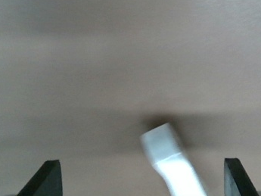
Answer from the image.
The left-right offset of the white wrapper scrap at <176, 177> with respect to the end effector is 2.1 centimeters right.
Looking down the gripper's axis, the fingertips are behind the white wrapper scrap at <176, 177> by 2.8 centimeters.
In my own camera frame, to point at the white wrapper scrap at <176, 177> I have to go down.
